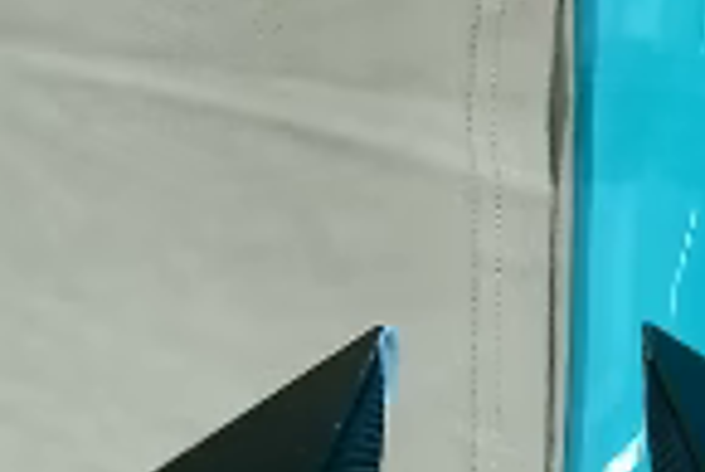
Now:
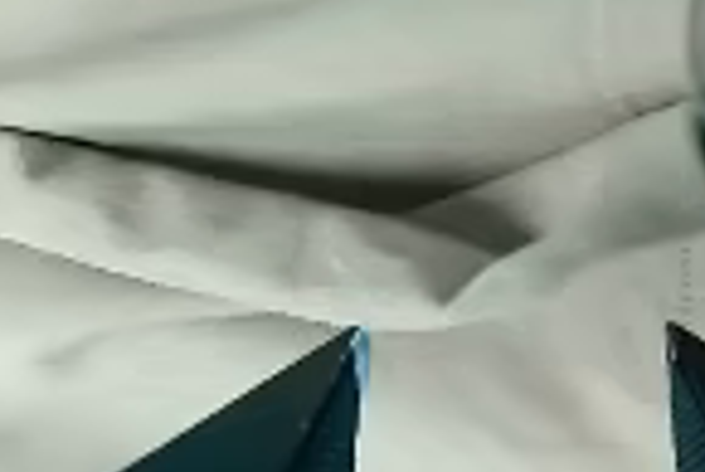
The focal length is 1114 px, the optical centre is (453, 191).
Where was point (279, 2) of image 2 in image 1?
out of view
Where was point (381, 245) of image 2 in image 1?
out of view
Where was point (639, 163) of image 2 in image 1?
out of view
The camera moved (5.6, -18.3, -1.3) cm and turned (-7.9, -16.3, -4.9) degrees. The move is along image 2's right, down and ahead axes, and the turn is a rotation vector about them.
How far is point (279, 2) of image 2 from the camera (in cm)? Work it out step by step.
Match in image 1: out of view, so can't triangulate
Estimated depth ~ 23.5 cm
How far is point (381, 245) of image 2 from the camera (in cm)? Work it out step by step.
Match in image 1: out of view, so can't triangulate
Estimated depth ~ 24.3 cm
